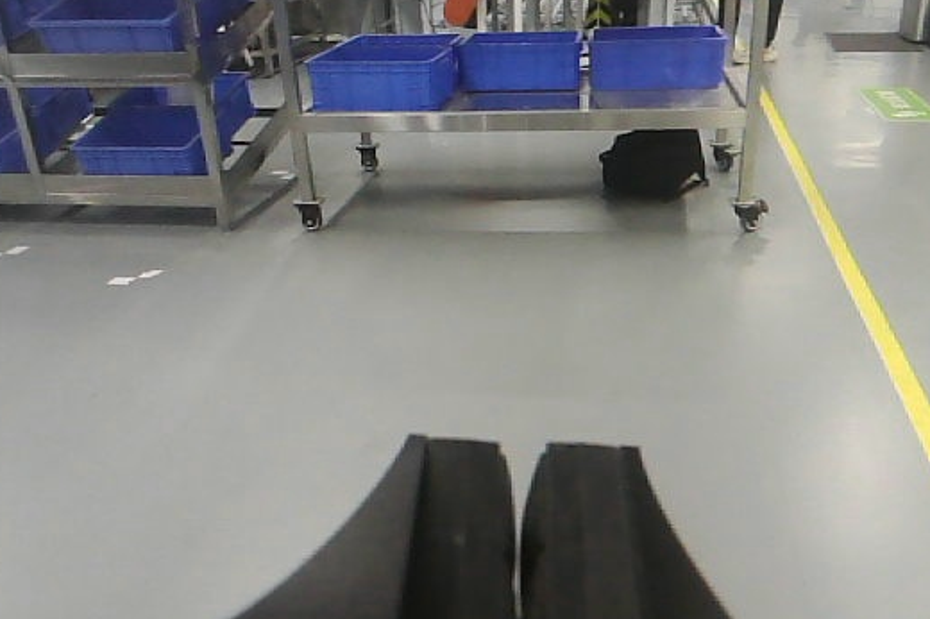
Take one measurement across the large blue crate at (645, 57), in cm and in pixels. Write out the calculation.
True size ≈ 41.8 cm
Edge pixels: (591, 57), (723, 57)
Apparent size = 723 − 591 = 132 px
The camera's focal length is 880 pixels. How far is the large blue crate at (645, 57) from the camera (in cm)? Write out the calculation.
Depth = focal length × true size / apparent size = 880 × 41.8 / 132 = 278.7 cm
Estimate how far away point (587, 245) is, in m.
2.629
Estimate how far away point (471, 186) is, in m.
3.155
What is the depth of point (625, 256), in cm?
255.1
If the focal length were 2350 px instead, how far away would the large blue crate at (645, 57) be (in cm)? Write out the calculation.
Depth = focal length × true size / apparent size = 2350 × 41.8 / 132 = 744.2 cm
